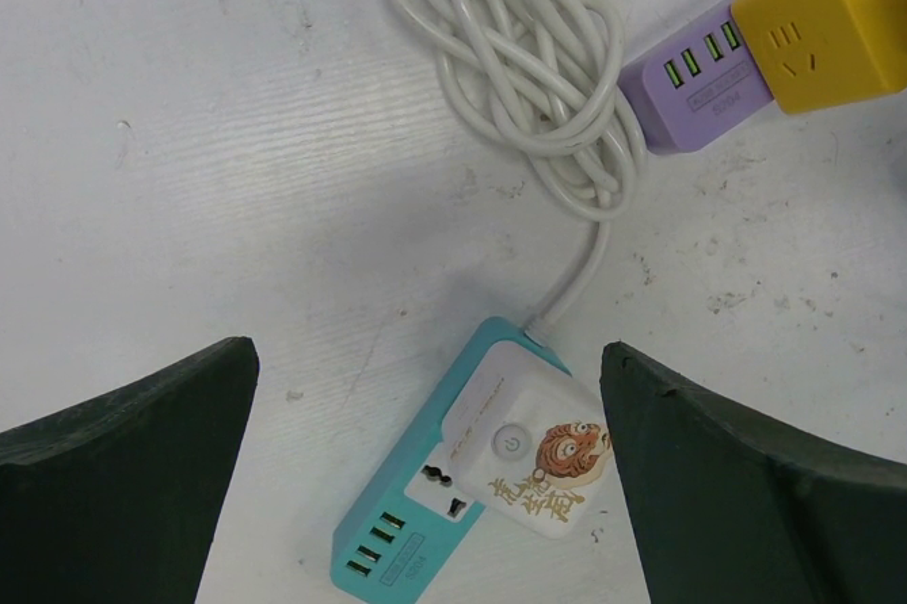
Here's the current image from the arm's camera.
Is the white adapter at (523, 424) too wide to go between the gripper's fingers at their full opening of 100 millimetres?
No.
Imagine sliding the teal power strip at (396, 536) to where the white adapter at (523, 424) is: how far left/right, up/down and forward/back does it go, by the camera's axes? (in mm)
55 to the right, then 73 up, then 70 back
